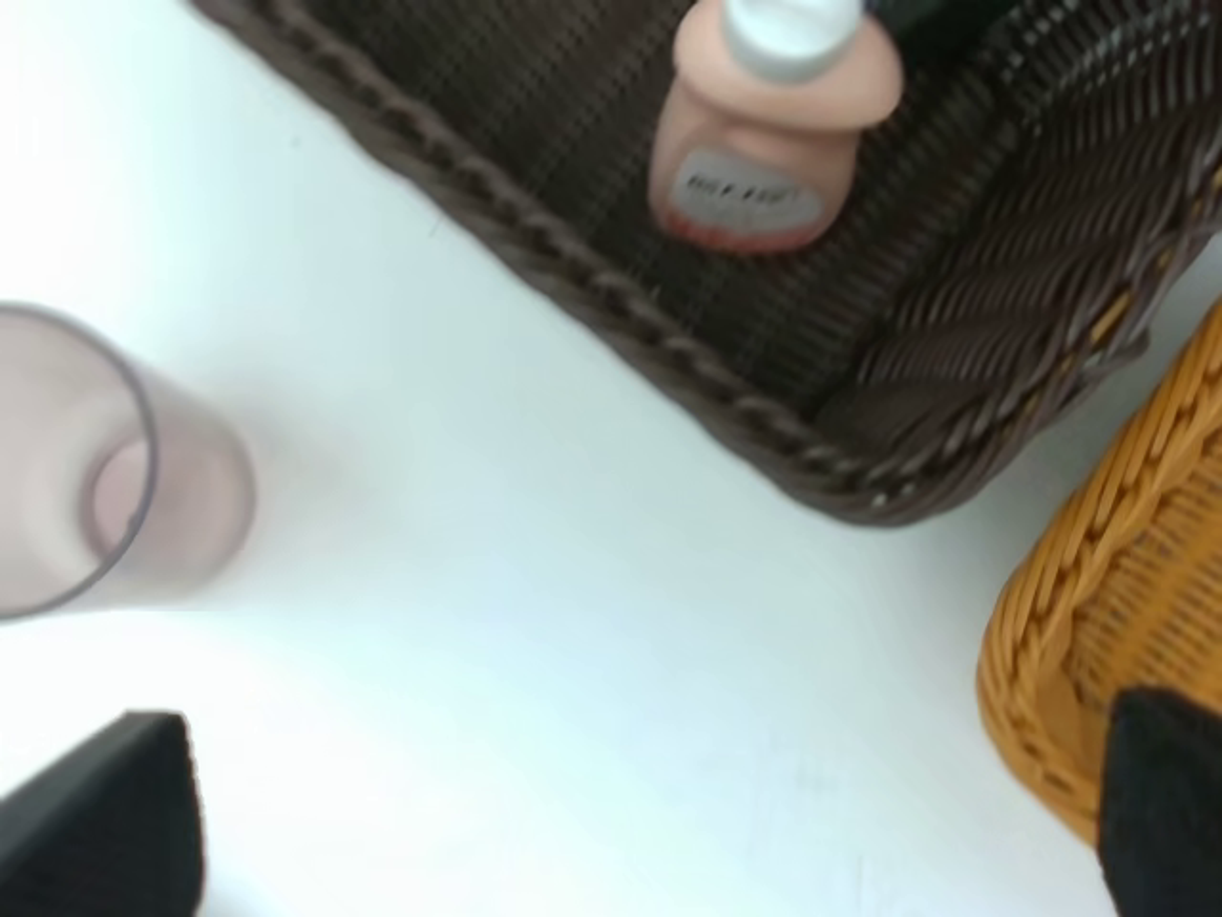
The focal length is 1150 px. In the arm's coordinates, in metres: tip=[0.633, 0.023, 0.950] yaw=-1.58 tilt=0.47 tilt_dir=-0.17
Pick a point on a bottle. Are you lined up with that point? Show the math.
Bottle: at (783, 81)
Going straight down, the gripper lands at: (565, 626)
Error right in the image ≈ 0.043 m
Error up in the image ≈ 0.123 m
Image right, in the arm's axes = (cos(yaw), sin(yaw)) = (cos(-1.58), sin(-1.58)) = (-0.009, -1.000)
Image up, in the arm's axes = (-sin(yaw), cos(yaw)) = (1.000, -0.009)
Move = error right × image right + error up × image up = 0.043 × (-0.009, -1.000) + 0.123 × (1.000, -0.009) = (0.123, -0.044) m
Target = tip + move = (0.633, 0.023) + (0.123, -0.044) = (0.756, -0.021) m
Length of the move = √(0.123² + (-0.044)²) = 0.131 m
Lined up (within 0.02 m)? 0.131 ≥ 0.02, so no
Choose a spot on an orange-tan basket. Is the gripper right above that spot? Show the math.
Orange-tan basket: at (1110, 610)
Going straight down, the gripper lands at: (565, 626)
Error right in the image ≈ 0.159 m
Error up in the image ≈ 0.003 m
Image right, in the arm's axes = (cos(yaw), sin(yaw)) = (cos(-1.58), sin(-1.58)) = (-0.009, -1.000)
Image up, in the arm's axes = (-sin(yaw), cos(yaw)) = (1.000, -0.009)
Move = error right × image right + error up × image up = 0.159 × (-0.009, -1.000) + 0.003 × (1.000, -0.009) = (0.002, -0.159) m
Target = tip + move = (0.633, 0.023) + (0.002, -0.159) = (0.635, -0.136) m
Length of the move = √(0.002² + (-0.159)²) = 0.159 m
Lined up (within 0.02 m)? 0.159 ≥ 0.02, so no
